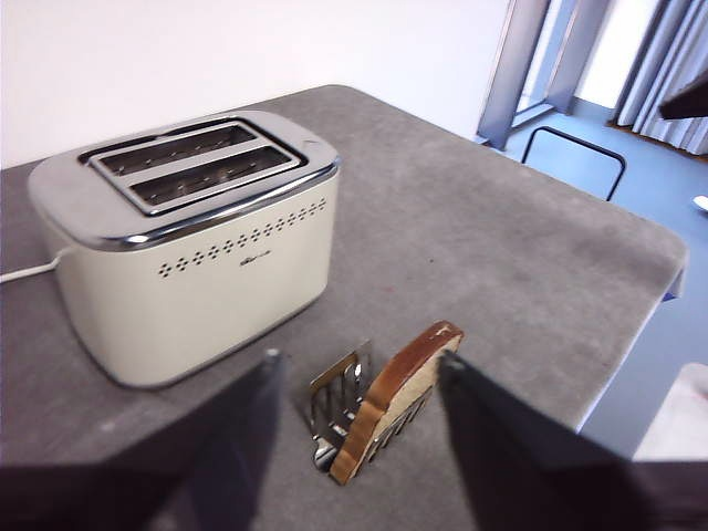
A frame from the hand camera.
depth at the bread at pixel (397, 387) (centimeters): 33.9
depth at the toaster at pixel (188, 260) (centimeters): 38.6
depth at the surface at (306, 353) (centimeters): 52.1
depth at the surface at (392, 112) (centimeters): 103.6
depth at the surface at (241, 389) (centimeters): 10.6
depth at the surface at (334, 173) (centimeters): 47.0
